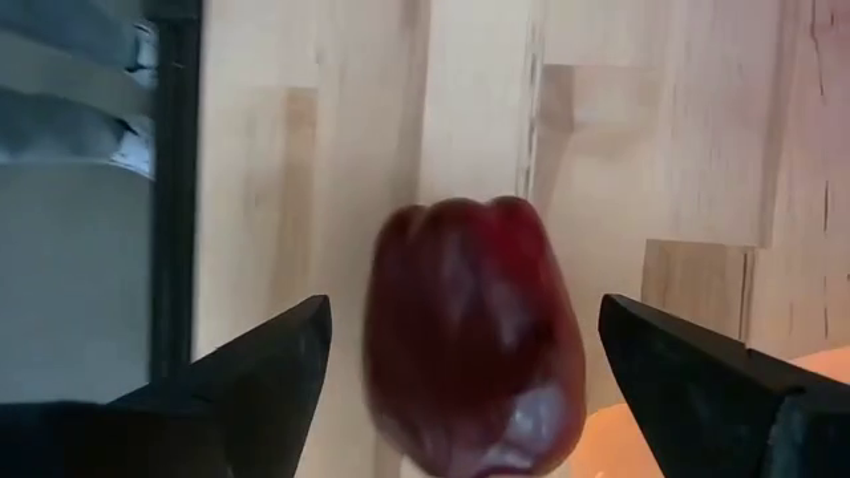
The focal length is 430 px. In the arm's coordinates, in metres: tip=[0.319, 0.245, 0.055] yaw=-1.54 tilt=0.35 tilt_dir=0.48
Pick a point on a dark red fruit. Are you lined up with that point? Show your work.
Dark red fruit: at (474, 331)
Where the gripper would land: (475, 313)
Error right in the image ≈ 0.000 m
Error up in the image ≈ -0.004 m
Image right, in the arm's axes = (cos(yaw), sin(yaw)) = (cos(-1.54), sin(-1.54)) = (0.031, -1.000)
Image up, in the arm's axes = (-sin(yaw), cos(yaw)) = (1.000, 0.031)
Move = error right × image right + error up × image up = 0.000 × (0.031, -1.000) + (-0.004) × (1.000, 0.031) = (-0.004, 0.000) m
New position = tip + move = (0.319, 0.245) + (-0.004, 0.000) = (0.315, 0.245) m
Distance to move = √((-0.004)² + 0.000²) = 0.004 m
Lined up (within 0.02 m)? 0.004 < 0.02, so yes
